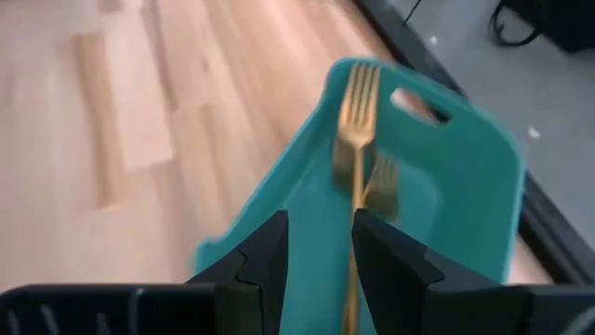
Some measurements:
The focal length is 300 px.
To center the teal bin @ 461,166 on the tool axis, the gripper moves 4.8 in to the right and 1.0 in down.
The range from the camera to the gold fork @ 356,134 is 9.0 in.
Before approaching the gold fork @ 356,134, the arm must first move 1.4 in to the right and 0.0 in up.
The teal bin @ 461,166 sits 7.0 in from the gripper's fingertips.
